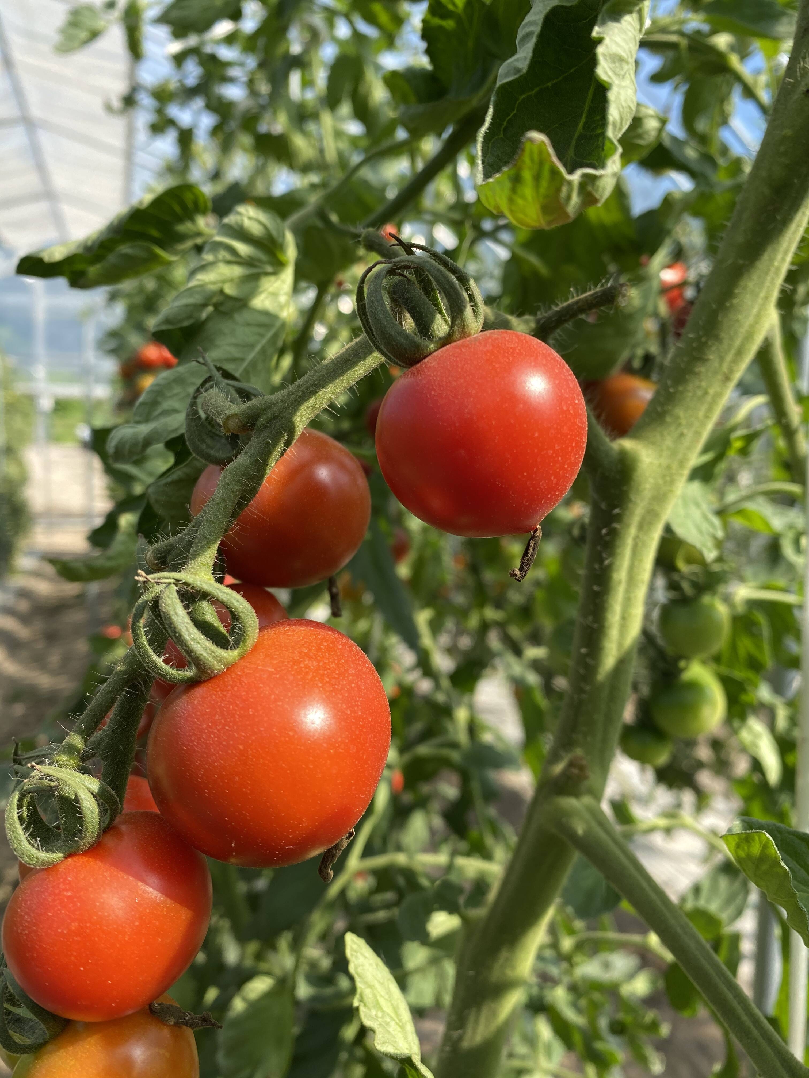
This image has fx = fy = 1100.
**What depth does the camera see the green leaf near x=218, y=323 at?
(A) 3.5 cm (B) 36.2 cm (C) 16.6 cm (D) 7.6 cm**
(B)

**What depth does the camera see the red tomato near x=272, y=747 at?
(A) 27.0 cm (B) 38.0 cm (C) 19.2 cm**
(A)

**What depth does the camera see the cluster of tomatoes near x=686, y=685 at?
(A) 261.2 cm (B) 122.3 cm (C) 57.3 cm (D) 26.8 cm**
(C)

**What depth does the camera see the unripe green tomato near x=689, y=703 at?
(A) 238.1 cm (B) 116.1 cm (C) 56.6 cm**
(C)

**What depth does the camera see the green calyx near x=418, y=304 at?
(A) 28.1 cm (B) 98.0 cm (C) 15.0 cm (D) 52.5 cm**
(A)

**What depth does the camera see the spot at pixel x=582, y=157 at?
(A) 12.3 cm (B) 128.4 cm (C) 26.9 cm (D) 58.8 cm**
(C)

